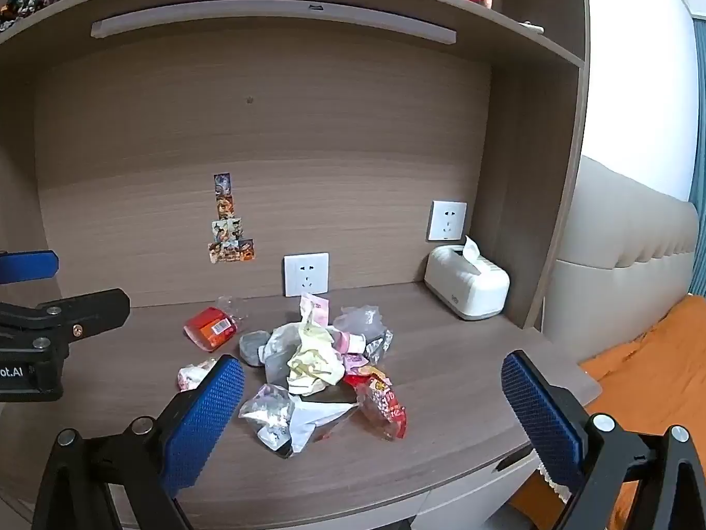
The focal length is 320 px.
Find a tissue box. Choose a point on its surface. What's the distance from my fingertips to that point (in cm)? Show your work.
Where the fingertips would meet: pixel (373, 358), depth ≈ 12.9 cm
Tissue box: pixel (475, 293), depth ≈ 55.1 cm
Forward = object depth - fingertip depth = 55.1 - 12.9 = 42.2 cm
Right of the fingertips ≈ 18.7 cm
Down from the fingertips ≈ 0.4 cm
Straight-line distance = sqrt(forward^2 + right^2 + down^2) = sqrt(42.2^2 + 18.7^2 + 0.4^2) = 46.2 cm
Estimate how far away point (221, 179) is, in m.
0.479
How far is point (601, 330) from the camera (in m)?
0.749
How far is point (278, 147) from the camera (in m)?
0.490
